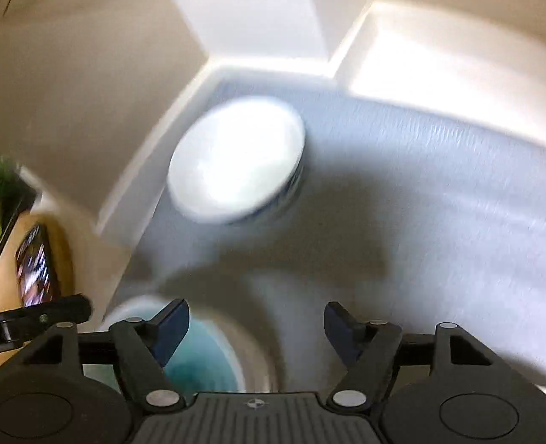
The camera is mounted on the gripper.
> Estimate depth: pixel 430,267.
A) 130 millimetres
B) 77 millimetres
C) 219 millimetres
C) 219 millimetres
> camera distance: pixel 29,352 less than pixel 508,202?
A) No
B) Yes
B) Yes
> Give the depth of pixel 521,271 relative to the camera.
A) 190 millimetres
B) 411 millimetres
A) 190 millimetres
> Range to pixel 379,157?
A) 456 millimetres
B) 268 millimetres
B) 268 millimetres
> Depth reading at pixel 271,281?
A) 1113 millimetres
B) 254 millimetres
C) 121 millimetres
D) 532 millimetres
B) 254 millimetres
